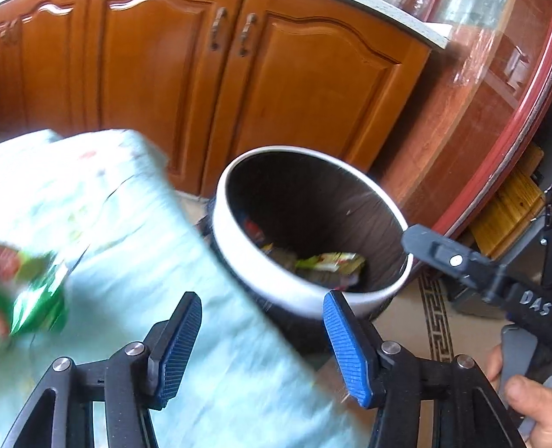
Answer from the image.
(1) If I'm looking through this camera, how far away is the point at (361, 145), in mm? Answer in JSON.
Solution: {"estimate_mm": 564}
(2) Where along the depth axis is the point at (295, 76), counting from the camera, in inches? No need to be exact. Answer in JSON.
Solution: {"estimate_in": 19}
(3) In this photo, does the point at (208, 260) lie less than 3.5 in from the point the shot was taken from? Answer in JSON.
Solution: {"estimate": false}
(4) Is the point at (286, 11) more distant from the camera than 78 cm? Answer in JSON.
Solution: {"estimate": false}
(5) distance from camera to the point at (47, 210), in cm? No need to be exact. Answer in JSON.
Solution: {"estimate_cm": 18}
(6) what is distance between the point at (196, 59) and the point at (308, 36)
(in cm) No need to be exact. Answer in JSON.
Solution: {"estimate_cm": 24}
